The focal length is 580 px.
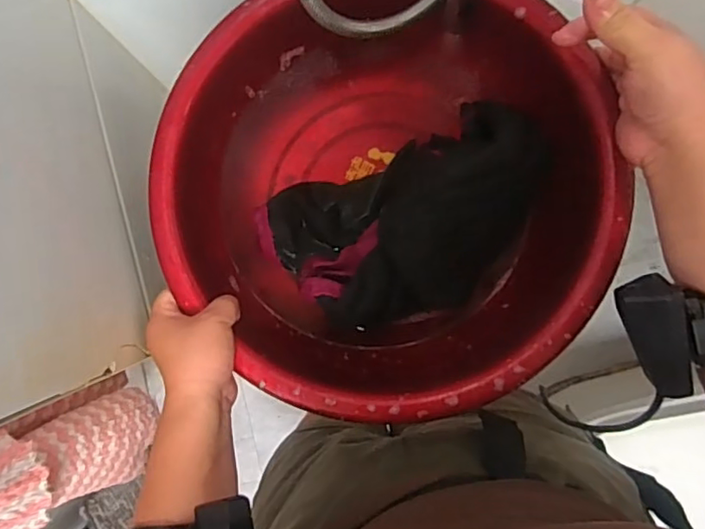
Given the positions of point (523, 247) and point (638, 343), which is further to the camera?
point (523, 247)

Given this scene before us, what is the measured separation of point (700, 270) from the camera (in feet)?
1.15

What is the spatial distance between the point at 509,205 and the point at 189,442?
0.31 meters

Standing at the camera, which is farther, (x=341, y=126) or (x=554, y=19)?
(x=341, y=126)

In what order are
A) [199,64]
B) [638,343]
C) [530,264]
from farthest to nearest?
[530,264], [199,64], [638,343]

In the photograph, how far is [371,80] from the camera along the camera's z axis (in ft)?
1.83

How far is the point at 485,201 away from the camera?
0.47 m

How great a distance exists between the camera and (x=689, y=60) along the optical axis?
13.44 inches

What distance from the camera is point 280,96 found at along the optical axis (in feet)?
1.80

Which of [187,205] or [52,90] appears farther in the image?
[187,205]

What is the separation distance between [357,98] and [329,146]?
0.175ft

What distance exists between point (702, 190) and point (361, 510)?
12.08 inches

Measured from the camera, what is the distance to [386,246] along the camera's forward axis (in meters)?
0.49

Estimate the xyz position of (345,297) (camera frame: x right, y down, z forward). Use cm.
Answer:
(-0.7, 2.8, 48.7)

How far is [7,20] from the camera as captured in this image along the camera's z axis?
14.68 inches

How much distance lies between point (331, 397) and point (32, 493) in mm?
211

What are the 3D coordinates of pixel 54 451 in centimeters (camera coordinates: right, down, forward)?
(-18.2, 11.4, 33.9)

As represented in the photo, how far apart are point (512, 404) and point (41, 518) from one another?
0.48m

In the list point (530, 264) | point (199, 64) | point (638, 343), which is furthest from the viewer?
point (530, 264)

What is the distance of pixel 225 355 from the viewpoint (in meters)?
0.42

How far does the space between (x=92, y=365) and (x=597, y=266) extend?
0.36 metres

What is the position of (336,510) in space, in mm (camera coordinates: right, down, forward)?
(-13, 189, 444)

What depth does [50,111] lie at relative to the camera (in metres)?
0.41
